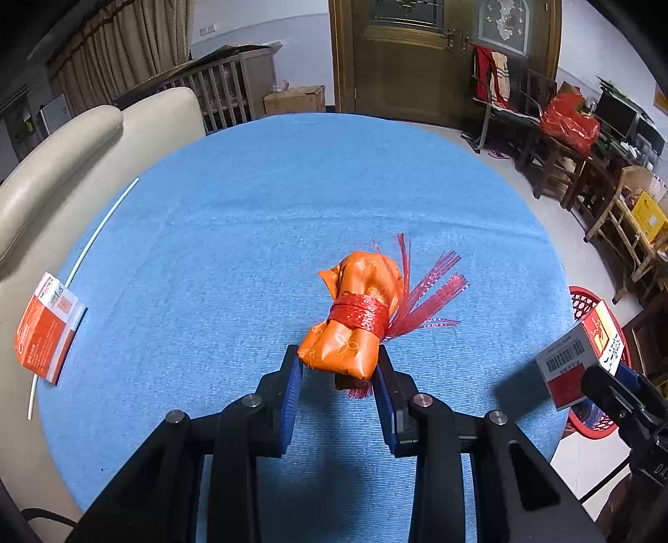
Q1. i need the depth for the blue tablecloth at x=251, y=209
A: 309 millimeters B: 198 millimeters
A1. A

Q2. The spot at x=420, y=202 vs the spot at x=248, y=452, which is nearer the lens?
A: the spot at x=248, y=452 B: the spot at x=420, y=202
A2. A

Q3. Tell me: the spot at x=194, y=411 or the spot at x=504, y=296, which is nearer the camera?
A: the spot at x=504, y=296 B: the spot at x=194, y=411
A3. B

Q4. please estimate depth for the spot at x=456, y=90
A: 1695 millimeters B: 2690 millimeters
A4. A

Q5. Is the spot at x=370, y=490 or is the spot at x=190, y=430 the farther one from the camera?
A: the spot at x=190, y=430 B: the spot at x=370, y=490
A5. B

